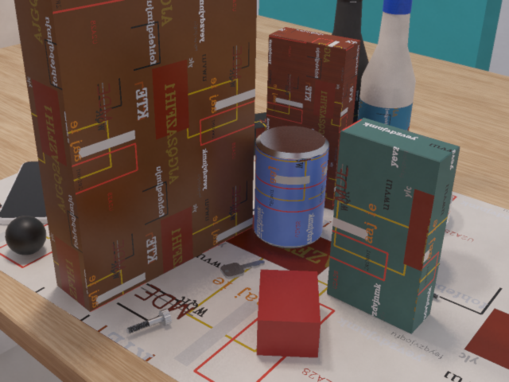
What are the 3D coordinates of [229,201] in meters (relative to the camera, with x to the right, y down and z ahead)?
(-0.026, 0.011, 0.701)

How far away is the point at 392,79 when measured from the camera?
2.423ft

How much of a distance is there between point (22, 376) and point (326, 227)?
3.291 feet

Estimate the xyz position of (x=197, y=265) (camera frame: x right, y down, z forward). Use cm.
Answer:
(-5.7, 7.4, 68.2)

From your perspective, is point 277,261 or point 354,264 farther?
point 277,261

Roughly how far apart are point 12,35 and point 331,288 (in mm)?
936

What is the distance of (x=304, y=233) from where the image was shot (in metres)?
0.701

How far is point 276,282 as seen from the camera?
1.956ft

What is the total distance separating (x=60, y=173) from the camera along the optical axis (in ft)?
1.839

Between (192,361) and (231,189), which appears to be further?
(231,189)

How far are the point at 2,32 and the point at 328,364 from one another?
1.001 m

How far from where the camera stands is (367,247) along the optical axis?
1.937ft

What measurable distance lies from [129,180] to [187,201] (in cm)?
8.0

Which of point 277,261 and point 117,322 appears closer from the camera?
point 117,322

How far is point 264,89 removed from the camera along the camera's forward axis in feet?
3.685

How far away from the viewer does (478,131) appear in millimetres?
987

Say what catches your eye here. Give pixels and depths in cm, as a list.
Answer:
- key (238, 269): 67.2 cm
- block (288, 313): 55.9 cm

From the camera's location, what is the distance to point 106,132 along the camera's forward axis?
556mm
